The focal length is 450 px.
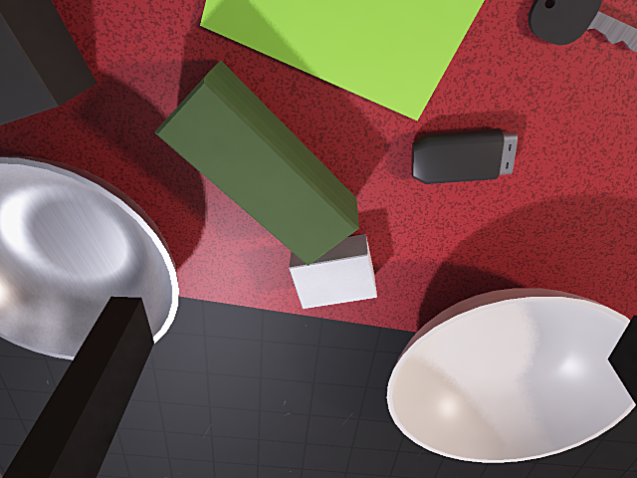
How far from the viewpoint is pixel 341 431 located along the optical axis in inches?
13.66

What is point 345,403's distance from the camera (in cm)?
32.8

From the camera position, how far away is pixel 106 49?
0.638 ft

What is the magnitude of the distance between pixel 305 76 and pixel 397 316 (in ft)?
0.501

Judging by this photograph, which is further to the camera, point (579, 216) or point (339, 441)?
point (339, 441)

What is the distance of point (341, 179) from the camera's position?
0.740 ft

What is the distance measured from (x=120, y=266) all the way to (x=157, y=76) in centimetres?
11.2

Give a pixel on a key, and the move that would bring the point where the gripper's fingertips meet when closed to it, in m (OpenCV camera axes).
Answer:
(576, 21), offset (0.089, -0.107, 0.080)

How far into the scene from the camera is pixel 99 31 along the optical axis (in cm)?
19.1

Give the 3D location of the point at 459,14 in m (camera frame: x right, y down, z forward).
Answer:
(0.056, -0.090, 0.179)

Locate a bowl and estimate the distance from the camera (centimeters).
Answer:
(75, 256), 25.3 centimeters

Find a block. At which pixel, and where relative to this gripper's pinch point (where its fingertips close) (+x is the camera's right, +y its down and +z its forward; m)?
[261, 165], offset (-0.038, -0.050, 0.089)

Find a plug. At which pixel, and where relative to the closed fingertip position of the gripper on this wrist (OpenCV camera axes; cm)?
[463,155], offset (5.2, -5.7, 10.6)

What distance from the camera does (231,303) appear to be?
0.900 ft

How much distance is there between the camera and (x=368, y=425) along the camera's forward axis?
1.121ft

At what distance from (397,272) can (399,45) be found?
123mm

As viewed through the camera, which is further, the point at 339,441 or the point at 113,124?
the point at 339,441

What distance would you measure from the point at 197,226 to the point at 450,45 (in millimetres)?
153

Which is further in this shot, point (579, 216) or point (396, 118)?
point (579, 216)

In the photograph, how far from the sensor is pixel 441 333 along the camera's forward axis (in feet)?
0.907

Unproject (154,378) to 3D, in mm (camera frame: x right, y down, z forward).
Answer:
(-117, 100, 319)
